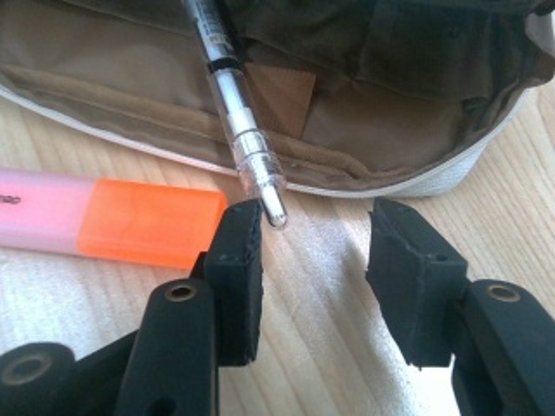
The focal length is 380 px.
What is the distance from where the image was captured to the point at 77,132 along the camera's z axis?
0.142 metres

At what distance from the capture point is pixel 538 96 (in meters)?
0.143

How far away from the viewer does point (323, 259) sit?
12.2cm

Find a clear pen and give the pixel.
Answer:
(241, 130)

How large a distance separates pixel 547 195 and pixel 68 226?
0.157m

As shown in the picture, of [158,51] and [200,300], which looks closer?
[200,300]

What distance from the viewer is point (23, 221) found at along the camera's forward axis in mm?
115

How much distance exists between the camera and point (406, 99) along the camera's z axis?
0.132 meters

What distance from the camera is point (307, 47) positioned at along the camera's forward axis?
0.137m

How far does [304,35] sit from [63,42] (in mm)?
93

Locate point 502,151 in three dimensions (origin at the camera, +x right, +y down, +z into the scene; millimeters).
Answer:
(81, -20, 134)

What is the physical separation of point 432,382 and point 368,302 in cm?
2.8

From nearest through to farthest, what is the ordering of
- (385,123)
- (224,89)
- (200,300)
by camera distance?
1. (200,300)
2. (224,89)
3. (385,123)

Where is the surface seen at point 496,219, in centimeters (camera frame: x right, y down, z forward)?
(7.4, 0.4, 12.5)

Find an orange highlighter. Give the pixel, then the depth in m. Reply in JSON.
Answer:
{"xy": [73, 215], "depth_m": 0.114}

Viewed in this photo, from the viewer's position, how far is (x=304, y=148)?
0.122 m

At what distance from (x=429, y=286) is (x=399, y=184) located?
1.97 inches

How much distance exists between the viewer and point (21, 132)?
0.143 m

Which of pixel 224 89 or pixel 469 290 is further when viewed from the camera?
pixel 224 89
